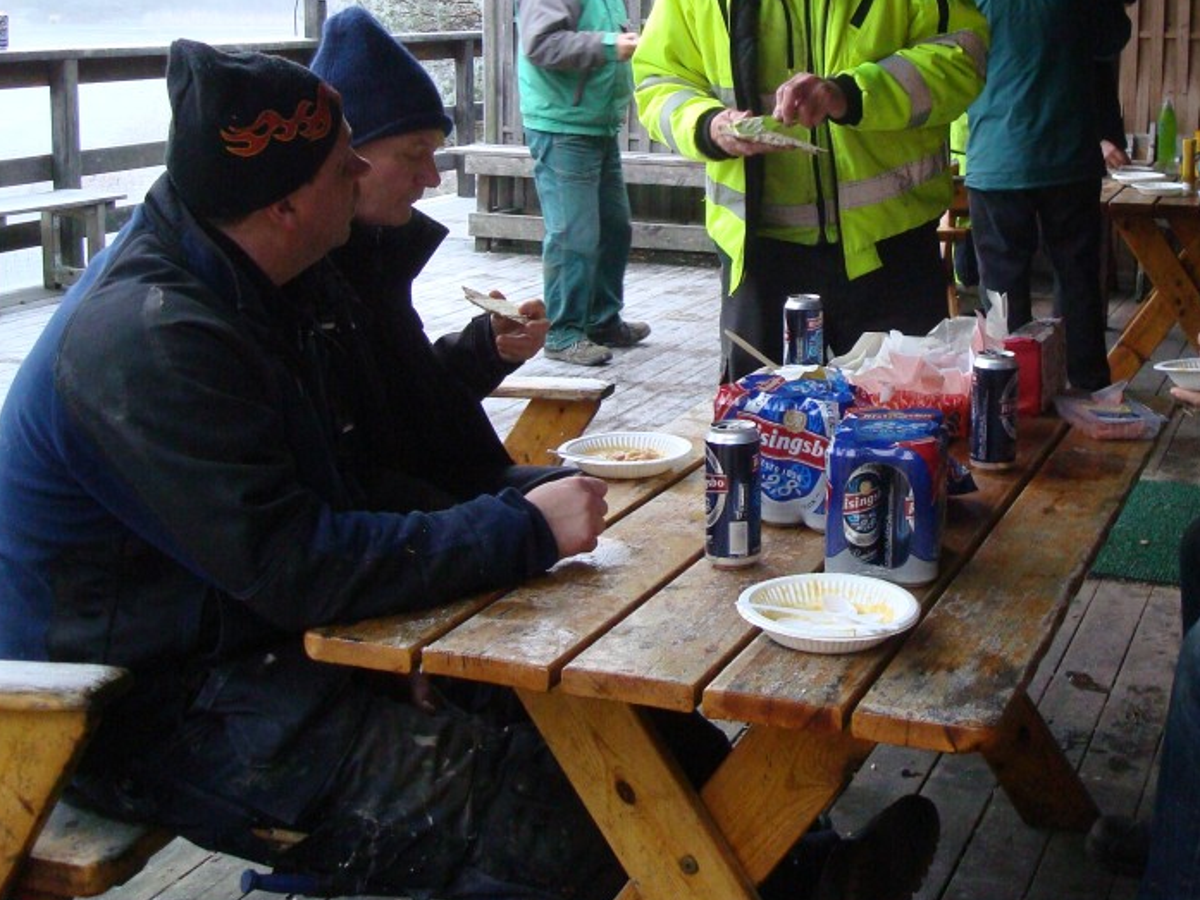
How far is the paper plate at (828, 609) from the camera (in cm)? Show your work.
Edge pixels: (737, 612), (920, 612)
Physical span ≈ 21.4 cm
Span in pixels = 920 − 737 = 183 px
Focal length ≈ 1610 px
Distance from the camera = focal length × physical span / span in pixels = 1610 × 21.4 / 183 = 188.3 cm
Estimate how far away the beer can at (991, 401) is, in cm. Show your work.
Edge pixels: (994, 348), (993, 469)
Physical span ≈ 19.1 cm
Span in pixels = √((994 − 993)² + (469 − 348)²) = 121 px
Distance from the camera = focal length × physical span / span in pixels = 1610 × 19.1 / 121 = 254.1 cm
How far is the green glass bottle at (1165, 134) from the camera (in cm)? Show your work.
Edge pixels: (1168, 97), (1166, 170)
Physical span ≈ 34.1 cm
Span in pixels = √((1168 − 1166)² + (170 − 97)²) = 73 px
Distance from the camera = focal length × physical span / span in pixels = 1610 × 34.1 / 73 = 752.1 cm
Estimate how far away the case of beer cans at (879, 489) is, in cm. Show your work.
Edge pixels: (890, 410), (891, 583)
Physical span ≈ 21.6 cm
Span in pixels = √((891 − 890)² + (583 − 410)²) = 173 px
Distance from the camera = focal length × physical span / span in pixels = 1610 × 21.6 / 173 = 201.0 cm
